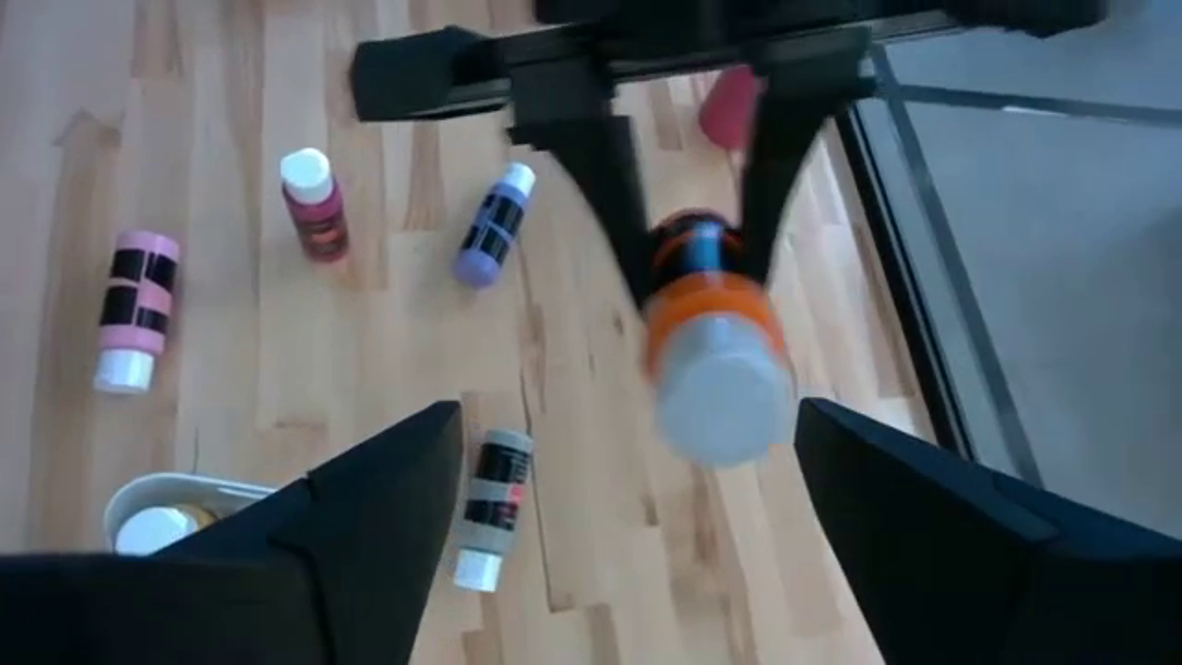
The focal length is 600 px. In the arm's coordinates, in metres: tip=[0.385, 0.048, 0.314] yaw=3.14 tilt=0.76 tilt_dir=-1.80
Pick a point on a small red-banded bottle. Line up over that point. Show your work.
Small red-banded bottle: at (503, 464)
Spot straight below the gripper: (507, 525)
Offset right in the image ≈ -0.004 m
Offset up in the image ≈ 0.038 m
Image right, in the arm's axes = (cos(yaw), sin(yaw)) = (cos(3.14), sin(3.14)) = (-1.000, 0.002)
Image up, in the arm's axes = (-sin(yaw), cos(yaw)) = (-0.002, -1.000)
Move = offset right × image right + offset up × image up = -0.004 × (-1.000, 0.002) + 0.038 × (-0.002, -1.000) = (0.004, -0.038) m
Goal = tip + move = (0.385, 0.048) + (0.004, -0.038) = (0.389, 0.010) m
Length of the move = √(0.004² + (-0.038)²) = 0.038 m
Lined up to begin with (within 0.02 m)? 0.038 ≥ 0.02, so no
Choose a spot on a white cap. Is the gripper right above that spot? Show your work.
White cap: at (124, 368)
Spot straight below the gripper: (507, 525)
Offset right in the image ≈ -0.232 m
Offset up in the image ≈ 0.084 m
Image right, in the arm's axes = (cos(yaw), sin(yaw)) = (cos(3.14), sin(3.14)) = (-1.000, 0.002)
Image up, in the arm's axes = (-sin(yaw), cos(yaw)) = (-0.002, -1.000)
Move = offset right × image right + offset up × image up = -0.232 × (-1.000, 0.002) + 0.084 × (-0.002, -1.000) = (0.232, -0.084) m
Goal = tip + move = (0.385, 0.048) + (0.232, -0.084) = (0.617, -0.036) m
Length of the move = √(0.232² + (-0.084)²) = 0.247 m
Lined up (within 0.02 m)? 0.247 ≥ 0.02, so no
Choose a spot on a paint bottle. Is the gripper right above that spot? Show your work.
Paint bottle: at (137, 303)
Spot straight below the gripper: (507, 525)
Offset right in the image ≈ -0.232 m
Offset up in the image ≈ 0.123 m
Image right, in the arm's axes = (cos(yaw), sin(yaw)) = (cos(3.14), sin(3.14)) = (-1.000, 0.002)
Image up, in the arm's axes = (-sin(yaw), cos(yaw)) = (-0.002, -1.000)
Move = offset right × image right + offset up × image up = -0.232 × (-1.000, 0.002) + 0.123 × (-0.002, -1.000) = (0.232, -0.123) m
Goal = tip + move = (0.385, 0.048) + (0.232, -0.123) = (0.617, -0.075) m
Length of the move = √(0.232² + (-0.123)²) = 0.263 m
Lined up (within 0.02 m)? 0.263 ≥ 0.02, so no
